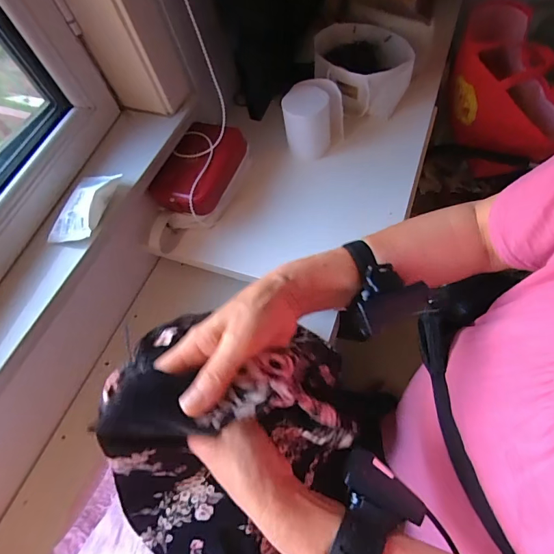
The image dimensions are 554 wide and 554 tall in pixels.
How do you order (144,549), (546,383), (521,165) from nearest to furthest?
(546,383) < (144,549) < (521,165)

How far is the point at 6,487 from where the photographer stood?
68.6 cm

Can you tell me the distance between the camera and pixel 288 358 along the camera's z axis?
0.342 metres

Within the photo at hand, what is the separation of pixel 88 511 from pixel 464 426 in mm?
547

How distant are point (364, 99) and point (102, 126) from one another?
0.526 m

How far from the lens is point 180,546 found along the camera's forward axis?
0.586 m

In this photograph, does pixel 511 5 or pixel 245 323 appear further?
pixel 511 5

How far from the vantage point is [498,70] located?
0.824 m

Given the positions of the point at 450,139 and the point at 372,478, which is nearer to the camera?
the point at 372,478

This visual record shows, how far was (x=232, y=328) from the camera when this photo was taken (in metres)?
0.310

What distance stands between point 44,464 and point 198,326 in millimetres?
554

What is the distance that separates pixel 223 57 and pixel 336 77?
266 millimetres

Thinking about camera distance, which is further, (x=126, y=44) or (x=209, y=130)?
(x=209, y=130)

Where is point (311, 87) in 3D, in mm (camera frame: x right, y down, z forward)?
(70, -376, 727)

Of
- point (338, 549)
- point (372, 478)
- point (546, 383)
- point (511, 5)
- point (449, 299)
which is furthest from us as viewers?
point (511, 5)

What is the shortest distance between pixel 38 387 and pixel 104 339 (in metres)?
0.118

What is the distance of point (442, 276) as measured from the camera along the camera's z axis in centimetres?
37.8

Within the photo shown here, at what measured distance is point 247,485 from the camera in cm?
33.3

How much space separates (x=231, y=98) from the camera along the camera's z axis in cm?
94.0

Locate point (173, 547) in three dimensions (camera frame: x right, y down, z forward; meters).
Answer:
(-0.132, 0.355, 0.585)

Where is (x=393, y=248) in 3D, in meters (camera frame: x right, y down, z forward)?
(0.113, -0.029, 0.360)

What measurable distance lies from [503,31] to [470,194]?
1.629 ft

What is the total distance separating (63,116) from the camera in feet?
2.223
